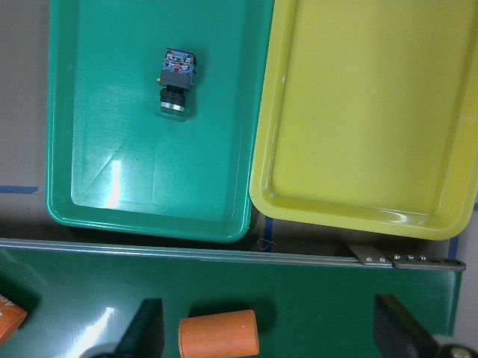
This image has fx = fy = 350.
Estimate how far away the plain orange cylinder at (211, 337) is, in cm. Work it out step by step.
True size ≈ 8.3 cm
Edge pixels: (178, 342), (257, 331)
Apparent size = √((257 - 178)² + (342 - 331)²) = 80 px
Distance = focal length × true size / apparent size = 350 × 8.3 / 80 = 36.3 cm
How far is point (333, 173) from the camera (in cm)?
43.3
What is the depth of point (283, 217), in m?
0.414
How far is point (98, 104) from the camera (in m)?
0.426
